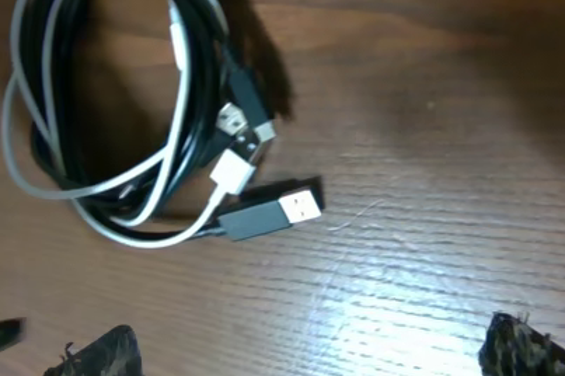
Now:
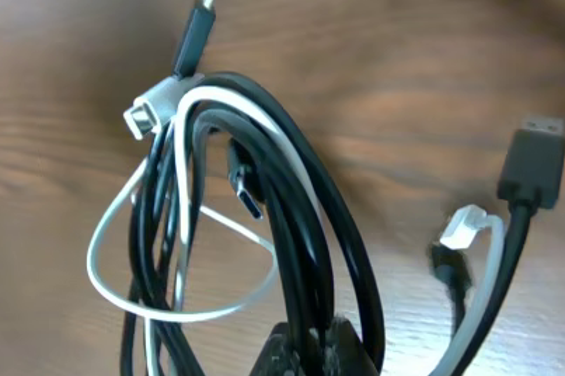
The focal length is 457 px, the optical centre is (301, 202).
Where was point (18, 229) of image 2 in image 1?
out of view
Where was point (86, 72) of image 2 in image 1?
out of view
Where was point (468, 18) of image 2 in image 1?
out of view
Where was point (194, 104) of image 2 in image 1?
moved
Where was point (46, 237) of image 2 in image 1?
out of view
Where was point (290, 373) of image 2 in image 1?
on the gripper
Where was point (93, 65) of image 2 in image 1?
out of view
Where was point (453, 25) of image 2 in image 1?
out of view
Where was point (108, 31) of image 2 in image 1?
out of view
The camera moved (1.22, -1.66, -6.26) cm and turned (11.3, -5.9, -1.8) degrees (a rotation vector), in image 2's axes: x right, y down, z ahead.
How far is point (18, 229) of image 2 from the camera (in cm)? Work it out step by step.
In image 1: out of view, so can't triangulate
Depth by eye ≈ 38.0 cm
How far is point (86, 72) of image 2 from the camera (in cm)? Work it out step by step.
In image 1: out of view, so can't triangulate
Depth by eye ≈ 34.0 cm
